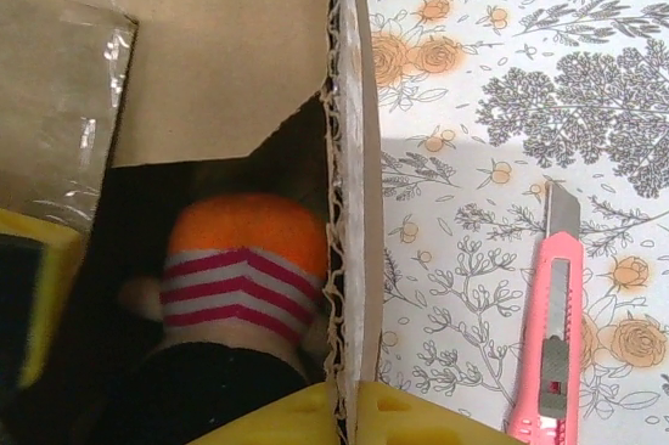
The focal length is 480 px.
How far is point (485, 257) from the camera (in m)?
0.291
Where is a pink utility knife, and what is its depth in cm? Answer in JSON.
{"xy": [545, 417], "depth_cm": 25.2}
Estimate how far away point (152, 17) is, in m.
0.141
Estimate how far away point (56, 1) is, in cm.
13.8
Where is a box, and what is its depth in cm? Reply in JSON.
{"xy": [253, 22], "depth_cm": 14.3}
